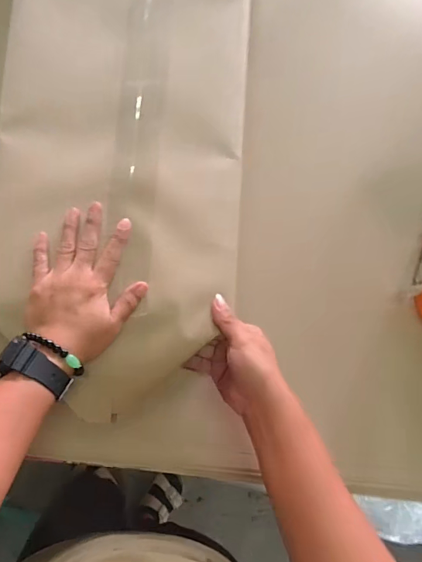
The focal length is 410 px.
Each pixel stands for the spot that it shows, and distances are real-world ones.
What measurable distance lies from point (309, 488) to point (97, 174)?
14.06 inches

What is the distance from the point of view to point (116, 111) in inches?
18.28

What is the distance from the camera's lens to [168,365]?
40.4 centimetres

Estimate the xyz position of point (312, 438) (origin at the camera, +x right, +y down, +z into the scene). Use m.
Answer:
(0.084, 0.138, 0.343)

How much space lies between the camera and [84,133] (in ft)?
1.471

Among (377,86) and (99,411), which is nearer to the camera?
(99,411)

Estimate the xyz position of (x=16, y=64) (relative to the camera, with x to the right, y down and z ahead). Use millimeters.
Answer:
(-209, -218, 461)

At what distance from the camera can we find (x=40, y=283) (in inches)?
14.76

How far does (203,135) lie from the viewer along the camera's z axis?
0.474m

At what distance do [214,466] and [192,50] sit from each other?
0.448m

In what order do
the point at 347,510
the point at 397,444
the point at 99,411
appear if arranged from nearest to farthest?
the point at 347,510, the point at 99,411, the point at 397,444

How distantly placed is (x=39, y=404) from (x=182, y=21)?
16.92 inches

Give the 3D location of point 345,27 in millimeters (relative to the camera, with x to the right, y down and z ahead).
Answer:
(150, -290, 608)

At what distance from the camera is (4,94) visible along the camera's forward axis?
449 millimetres

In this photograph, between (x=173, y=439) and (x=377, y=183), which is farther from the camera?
(x=377, y=183)

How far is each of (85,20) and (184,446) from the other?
0.472 m

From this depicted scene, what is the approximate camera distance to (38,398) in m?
0.312

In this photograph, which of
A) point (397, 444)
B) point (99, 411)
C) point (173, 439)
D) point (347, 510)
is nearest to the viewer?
point (347, 510)

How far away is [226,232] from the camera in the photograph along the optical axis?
0.442 metres

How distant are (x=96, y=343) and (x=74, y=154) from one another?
198 mm

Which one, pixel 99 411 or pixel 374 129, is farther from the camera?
pixel 374 129

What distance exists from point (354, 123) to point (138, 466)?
0.492 m

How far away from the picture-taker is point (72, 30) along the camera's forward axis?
1.592 feet
